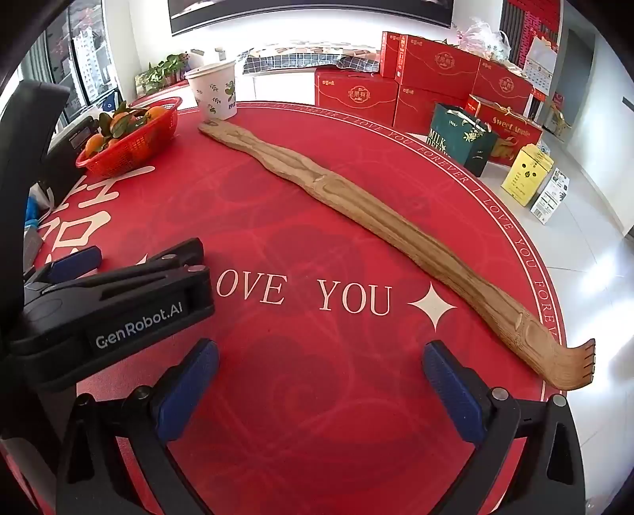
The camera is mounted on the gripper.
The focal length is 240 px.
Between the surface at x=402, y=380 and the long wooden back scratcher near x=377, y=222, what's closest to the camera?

The surface at x=402, y=380

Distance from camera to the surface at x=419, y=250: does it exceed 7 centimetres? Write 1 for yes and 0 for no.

1

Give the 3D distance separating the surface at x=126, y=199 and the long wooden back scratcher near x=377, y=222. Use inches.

~9.6 inches

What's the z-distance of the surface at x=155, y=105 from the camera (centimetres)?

~24.1 centimetres

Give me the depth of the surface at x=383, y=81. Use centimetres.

~90.4 centimetres

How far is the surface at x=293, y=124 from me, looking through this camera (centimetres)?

~24.9 centimetres

